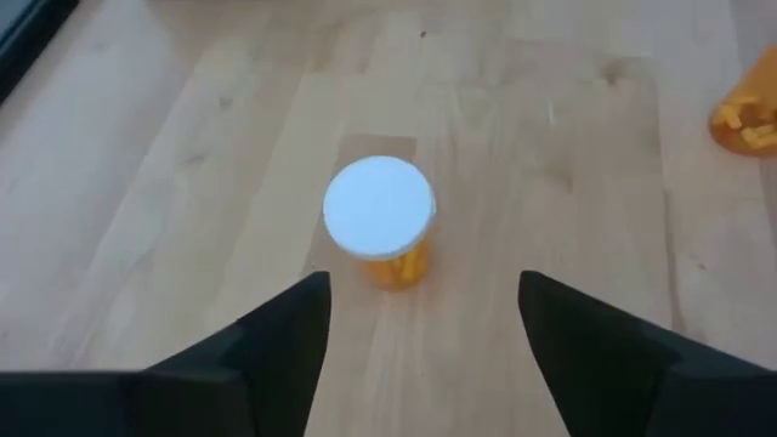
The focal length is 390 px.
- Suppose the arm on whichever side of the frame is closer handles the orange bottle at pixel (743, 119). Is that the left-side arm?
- No
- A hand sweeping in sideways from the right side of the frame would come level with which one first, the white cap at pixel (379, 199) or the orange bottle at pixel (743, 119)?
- The orange bottle
